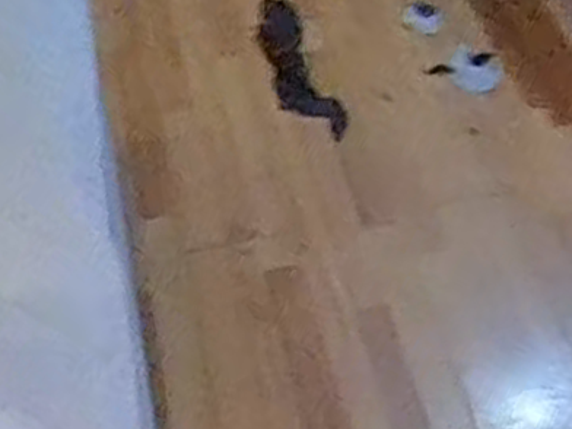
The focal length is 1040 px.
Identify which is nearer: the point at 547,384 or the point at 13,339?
the point at 13,339

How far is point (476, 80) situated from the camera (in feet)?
7.514

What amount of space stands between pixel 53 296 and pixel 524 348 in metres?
0.945

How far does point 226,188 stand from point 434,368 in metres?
0.577

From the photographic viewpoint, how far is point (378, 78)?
218.5 centimetres

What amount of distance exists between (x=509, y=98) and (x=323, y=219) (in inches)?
21.12

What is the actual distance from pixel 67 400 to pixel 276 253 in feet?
2.387

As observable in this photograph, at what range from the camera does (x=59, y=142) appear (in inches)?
52.66

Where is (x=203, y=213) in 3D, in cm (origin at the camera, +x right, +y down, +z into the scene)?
(-16.2, -0.1, 204.4)

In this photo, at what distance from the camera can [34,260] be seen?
1.189 meters

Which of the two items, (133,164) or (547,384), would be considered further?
(133,164)

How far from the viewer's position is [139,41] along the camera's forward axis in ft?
7.413

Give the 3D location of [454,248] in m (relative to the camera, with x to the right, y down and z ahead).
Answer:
(0.312, 0.063, 1.921)

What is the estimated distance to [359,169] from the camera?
2.087 meters

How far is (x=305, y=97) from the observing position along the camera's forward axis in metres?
2.175

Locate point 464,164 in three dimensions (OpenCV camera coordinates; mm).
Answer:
(353, -99, 2052)

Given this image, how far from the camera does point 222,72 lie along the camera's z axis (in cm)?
224.2

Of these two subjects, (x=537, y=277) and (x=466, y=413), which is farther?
(x=537, y=277)

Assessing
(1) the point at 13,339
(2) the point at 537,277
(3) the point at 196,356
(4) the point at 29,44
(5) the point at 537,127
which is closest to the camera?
(1) the point at 13,339

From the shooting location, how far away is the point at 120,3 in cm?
234.6

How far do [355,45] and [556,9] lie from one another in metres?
0.578

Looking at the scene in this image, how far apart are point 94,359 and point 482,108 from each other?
50.02 inches

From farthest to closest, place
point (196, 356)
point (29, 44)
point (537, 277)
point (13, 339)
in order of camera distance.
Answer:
point (537, 277) > point (196, 356) > point (29, 44) > point (13, 339)
